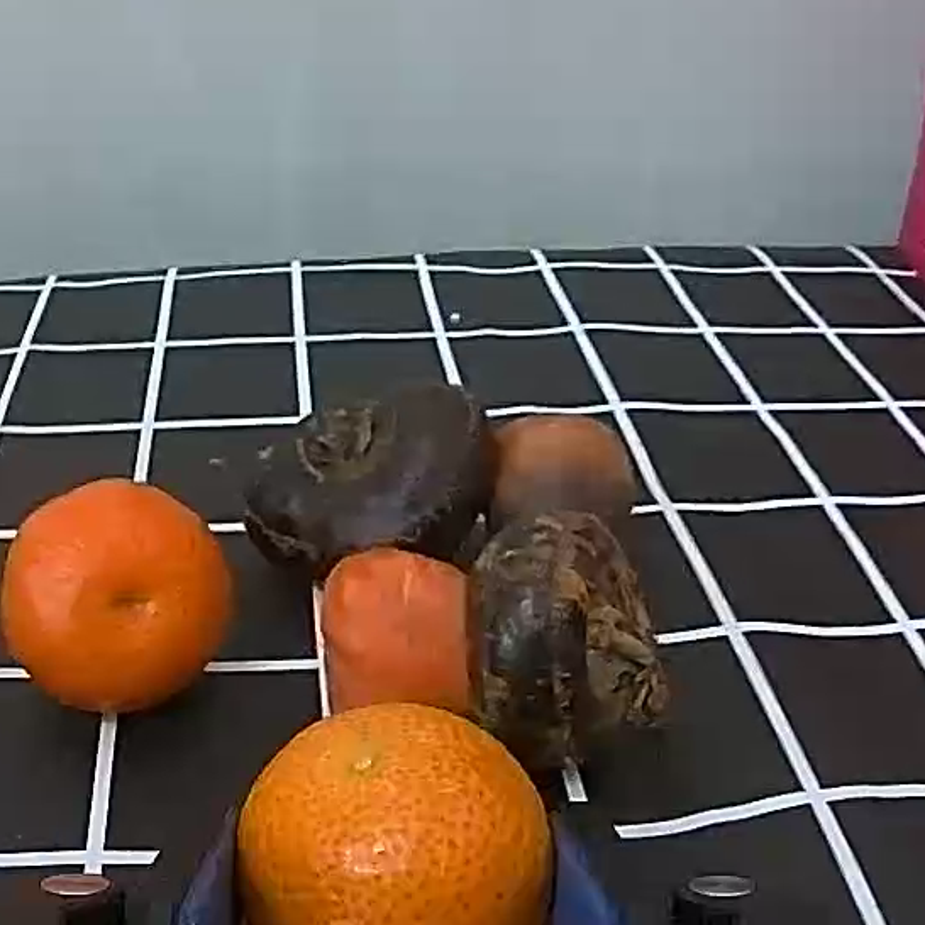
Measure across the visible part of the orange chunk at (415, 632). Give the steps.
Real size ~ 2.4 cm
Edges: (319, 632), (470, 632)
Size in the image = 470 - 319 = 151 px
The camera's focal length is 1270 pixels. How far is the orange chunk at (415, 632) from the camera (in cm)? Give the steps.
Depth = focal length * real size / size in the image = 1270 * 2.4 / 151 = 20.2 cm
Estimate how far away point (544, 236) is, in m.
0.433
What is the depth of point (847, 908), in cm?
17.8
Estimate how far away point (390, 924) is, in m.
0.121
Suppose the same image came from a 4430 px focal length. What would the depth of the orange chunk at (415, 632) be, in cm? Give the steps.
Depth = focal length * real size / size in the image = 4430 * 2.4 / 151 = 70.4 cm
